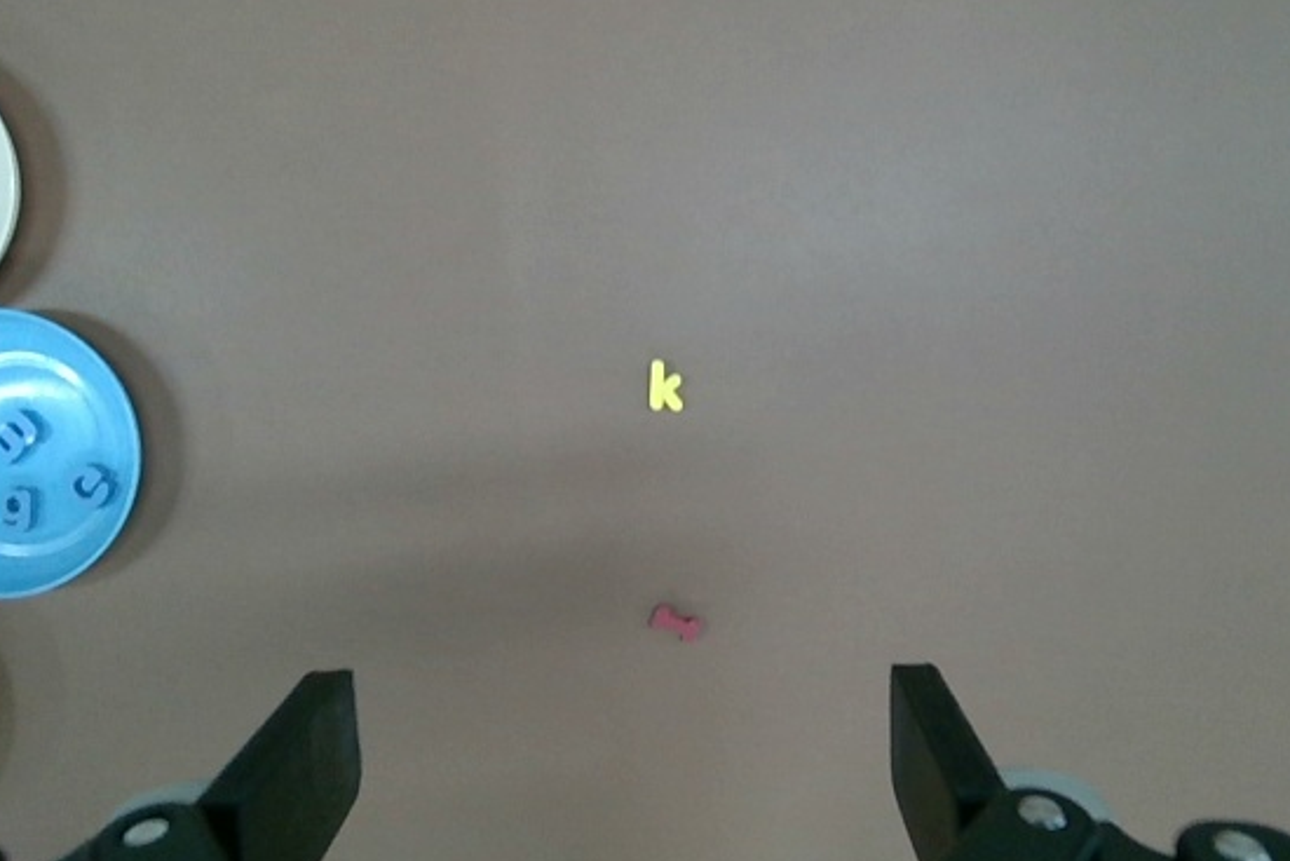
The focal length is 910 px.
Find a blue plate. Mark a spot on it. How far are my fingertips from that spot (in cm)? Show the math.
Where the fingertips would meet: at (623, 683), depth: about 16.4 cm
Blue plate: at (90, 402), depth: about 62.8 cm
Ahead = object depth - fingertip depth = 62.8 - 16.4 = 46.4 cm
Right of the fingertips: about -40.3 cm
Down from the fingertips: about -2.6 cm
Straight-line distance = sqrt(ahead^2 + right^2 + down^2) = sqrt(46.4^2 + (-40.3)^2 + (-2.6)^2) = 61.5 cm
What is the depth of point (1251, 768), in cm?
62.8
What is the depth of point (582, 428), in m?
0.627
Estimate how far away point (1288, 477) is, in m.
0.618
